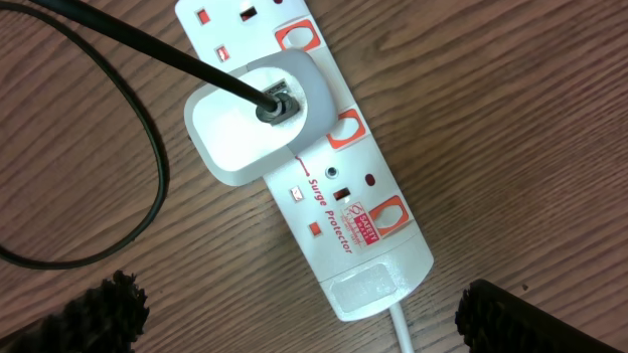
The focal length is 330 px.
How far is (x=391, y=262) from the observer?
7.11 inches

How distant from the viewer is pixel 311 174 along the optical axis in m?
0.178

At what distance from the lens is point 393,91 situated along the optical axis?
0.195 meters

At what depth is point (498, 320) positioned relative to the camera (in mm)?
79

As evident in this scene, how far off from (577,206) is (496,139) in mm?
64

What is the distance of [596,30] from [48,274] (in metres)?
0.380

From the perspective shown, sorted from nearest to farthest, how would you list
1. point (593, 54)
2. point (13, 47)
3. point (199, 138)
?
point (199, 138) < point (593, 54) < point (13, 47)

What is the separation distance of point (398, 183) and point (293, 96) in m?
0.091

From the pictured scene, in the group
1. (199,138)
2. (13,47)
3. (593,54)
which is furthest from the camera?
(13,47)

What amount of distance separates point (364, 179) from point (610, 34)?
0.529 feet

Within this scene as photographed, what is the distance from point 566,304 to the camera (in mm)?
204

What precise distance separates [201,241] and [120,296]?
133 mm

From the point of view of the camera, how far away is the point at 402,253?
0.592 feet

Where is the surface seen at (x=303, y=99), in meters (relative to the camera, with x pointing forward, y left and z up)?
(0.146, 0.005, 0.035)

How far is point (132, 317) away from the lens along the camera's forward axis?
92mm

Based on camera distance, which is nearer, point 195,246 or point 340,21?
point 340,21

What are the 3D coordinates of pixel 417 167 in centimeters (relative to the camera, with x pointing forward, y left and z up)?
(20.0, -6.3, 0.6)

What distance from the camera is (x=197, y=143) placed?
0.508ft

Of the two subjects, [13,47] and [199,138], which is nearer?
[199,138]

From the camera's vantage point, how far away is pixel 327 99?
0.497 ft

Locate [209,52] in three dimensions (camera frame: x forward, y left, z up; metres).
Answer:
(0.176, 0.056, 0.067)
